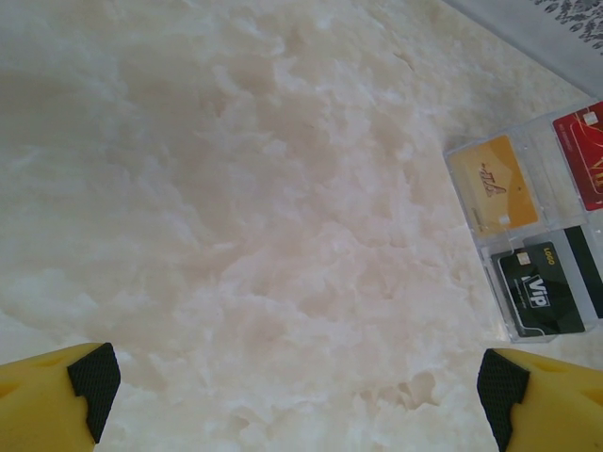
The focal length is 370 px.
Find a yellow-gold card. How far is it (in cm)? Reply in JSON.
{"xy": [491, 184], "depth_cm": 35.1}
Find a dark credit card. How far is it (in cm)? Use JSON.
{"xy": [543, 305], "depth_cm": 34.3}
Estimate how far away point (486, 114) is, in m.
0.423
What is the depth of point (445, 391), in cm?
30.3
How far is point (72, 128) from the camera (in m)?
0.212
